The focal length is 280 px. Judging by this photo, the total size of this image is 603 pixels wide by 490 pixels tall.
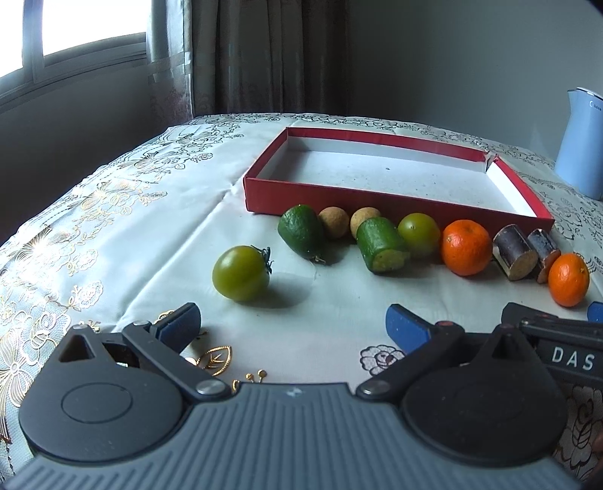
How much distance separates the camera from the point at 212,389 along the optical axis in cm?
6.4

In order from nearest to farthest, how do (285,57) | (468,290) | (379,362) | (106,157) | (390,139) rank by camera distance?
(379,362) < (468,290) < (390,139) < (106,157) < (285,57)

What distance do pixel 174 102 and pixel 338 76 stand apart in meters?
0.831

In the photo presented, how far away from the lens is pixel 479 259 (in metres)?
0.168

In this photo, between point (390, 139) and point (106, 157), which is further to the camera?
point (106, 157)

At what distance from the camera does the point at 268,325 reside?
15.3 cm

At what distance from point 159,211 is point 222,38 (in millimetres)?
632

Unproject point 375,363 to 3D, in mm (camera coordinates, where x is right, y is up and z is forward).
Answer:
(42, -64, 131)

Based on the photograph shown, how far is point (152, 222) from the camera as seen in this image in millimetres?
243

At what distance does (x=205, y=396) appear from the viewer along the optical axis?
6.2cm

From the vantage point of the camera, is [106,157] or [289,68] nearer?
[106,157]

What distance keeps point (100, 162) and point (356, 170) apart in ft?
2.398

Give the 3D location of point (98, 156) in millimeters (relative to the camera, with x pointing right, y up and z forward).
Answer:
(-563, 239, 644)

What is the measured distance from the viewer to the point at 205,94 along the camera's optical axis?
2.194 ft

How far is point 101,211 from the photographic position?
265 mm

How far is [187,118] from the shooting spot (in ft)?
2.227

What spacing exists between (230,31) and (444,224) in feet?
2.397

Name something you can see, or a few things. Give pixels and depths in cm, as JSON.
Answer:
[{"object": "shallow red cardboard tray", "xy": [380, 205], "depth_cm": 21.5}]
